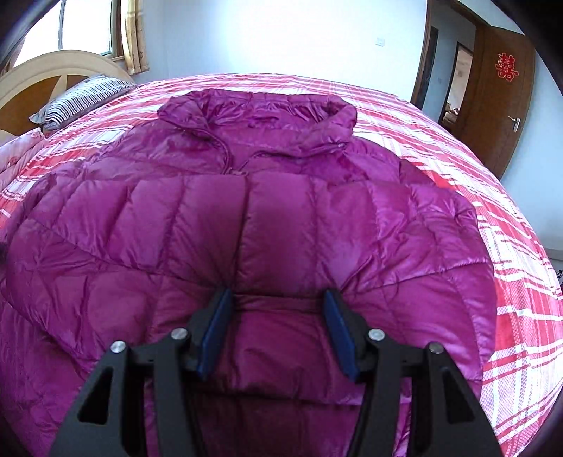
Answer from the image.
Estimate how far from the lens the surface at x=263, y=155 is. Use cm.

18.3 centimeters

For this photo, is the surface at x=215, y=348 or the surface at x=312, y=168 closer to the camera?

The surface at x=215, y=348

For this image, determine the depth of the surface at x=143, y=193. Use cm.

12.7 centimeters

